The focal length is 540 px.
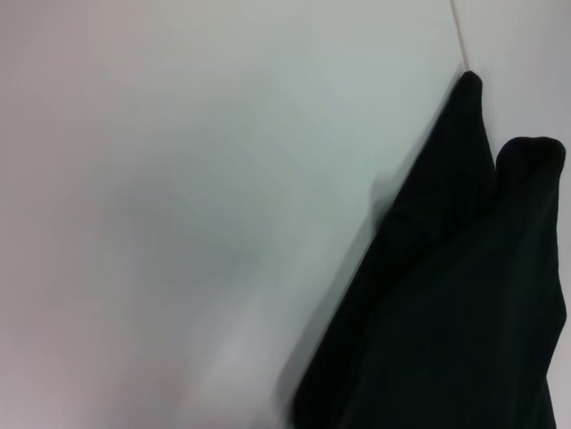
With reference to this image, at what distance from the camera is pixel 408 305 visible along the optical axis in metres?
0.208

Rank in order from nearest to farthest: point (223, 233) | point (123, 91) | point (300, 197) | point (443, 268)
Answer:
1. point (123, 91)
2. point (223, 233)
3. point (300, 197)
4. point (443, 268)

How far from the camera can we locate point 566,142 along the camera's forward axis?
0.491m

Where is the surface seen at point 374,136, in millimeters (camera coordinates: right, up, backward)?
(39, 34, -225)

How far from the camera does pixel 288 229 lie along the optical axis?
182 millimetres

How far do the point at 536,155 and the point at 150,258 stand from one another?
23.2 cm

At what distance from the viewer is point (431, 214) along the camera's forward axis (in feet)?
0.765

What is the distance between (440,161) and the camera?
263 millimetres

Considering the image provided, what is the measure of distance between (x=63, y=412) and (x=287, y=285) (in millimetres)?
82

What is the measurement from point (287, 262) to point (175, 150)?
0.060 m

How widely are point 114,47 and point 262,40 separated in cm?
5.5

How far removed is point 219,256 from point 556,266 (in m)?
0.244

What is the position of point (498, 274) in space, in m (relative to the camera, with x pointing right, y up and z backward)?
(0.098, -0.025, -0.246)

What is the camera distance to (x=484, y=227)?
239mm

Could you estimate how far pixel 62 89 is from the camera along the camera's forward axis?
11.7cm

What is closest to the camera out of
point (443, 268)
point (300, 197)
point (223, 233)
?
point (223, 233)

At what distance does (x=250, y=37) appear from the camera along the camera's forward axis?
163mm

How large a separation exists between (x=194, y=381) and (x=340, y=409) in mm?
64

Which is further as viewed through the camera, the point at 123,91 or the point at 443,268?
the point at 443,268

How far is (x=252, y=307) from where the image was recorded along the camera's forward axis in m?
0.169

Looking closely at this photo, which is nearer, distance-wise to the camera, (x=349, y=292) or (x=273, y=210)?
(x=273, y=210)

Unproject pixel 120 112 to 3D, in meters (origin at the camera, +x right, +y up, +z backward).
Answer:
(-0.037, 0.025, -0.129)

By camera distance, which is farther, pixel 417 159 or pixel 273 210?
pixel 417 159
